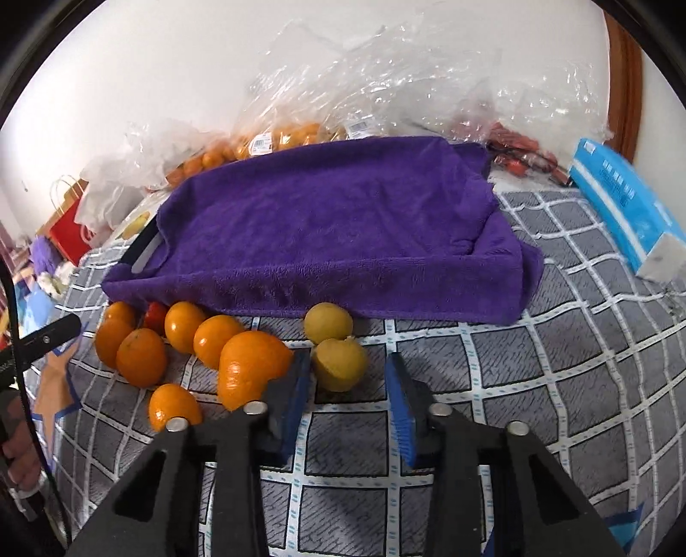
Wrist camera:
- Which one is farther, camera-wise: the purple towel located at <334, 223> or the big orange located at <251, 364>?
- The purple towel
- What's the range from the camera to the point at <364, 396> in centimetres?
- Approximately 12.0 centimeters
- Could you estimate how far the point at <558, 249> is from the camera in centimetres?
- Approximately 15.9 centimeters
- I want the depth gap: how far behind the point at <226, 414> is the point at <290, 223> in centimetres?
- Approximately 9.8 centimeters
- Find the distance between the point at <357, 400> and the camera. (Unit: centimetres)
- Approximately 11.9 centimeters
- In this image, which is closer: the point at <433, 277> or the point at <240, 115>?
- The point at <433, 277>
